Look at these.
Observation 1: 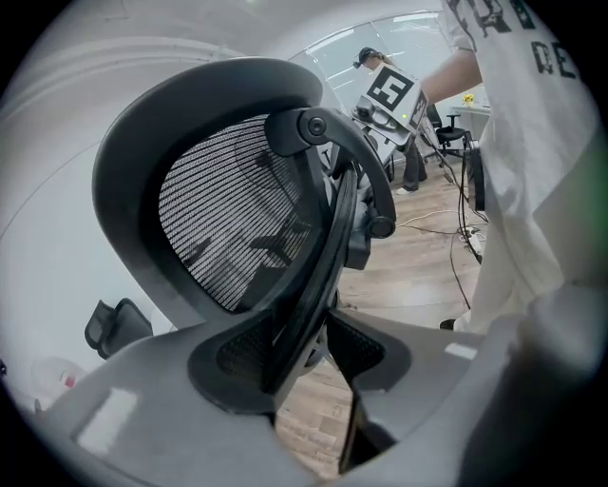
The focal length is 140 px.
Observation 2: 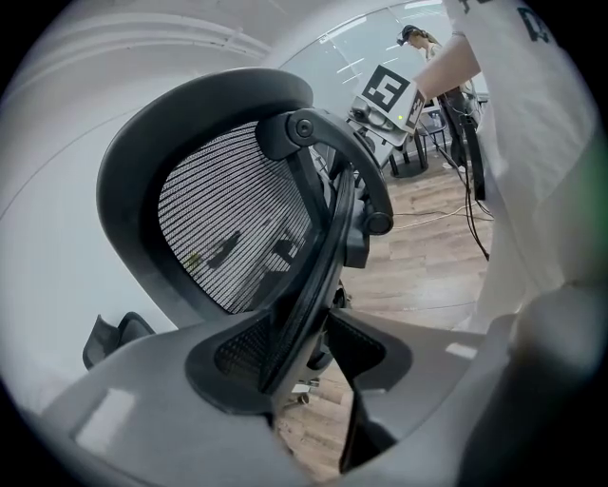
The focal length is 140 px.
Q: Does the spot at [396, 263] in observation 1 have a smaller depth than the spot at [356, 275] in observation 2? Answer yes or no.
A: Yes
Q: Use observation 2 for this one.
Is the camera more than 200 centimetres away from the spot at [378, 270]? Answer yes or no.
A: No
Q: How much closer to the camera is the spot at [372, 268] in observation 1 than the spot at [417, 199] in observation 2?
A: 18.0 centimetres
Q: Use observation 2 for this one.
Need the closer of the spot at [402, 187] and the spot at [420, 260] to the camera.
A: The spot at [420, 260]
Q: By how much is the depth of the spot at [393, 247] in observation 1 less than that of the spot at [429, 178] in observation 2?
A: 21.3 centimetres
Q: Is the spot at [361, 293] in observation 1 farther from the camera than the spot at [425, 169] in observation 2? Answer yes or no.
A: No
